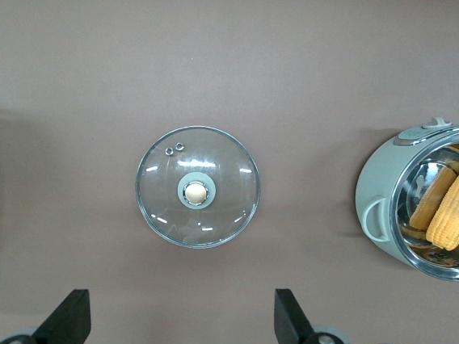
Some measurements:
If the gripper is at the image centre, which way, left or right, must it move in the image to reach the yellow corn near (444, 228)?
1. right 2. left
1.
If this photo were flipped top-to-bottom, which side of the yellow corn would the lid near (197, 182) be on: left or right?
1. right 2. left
2.
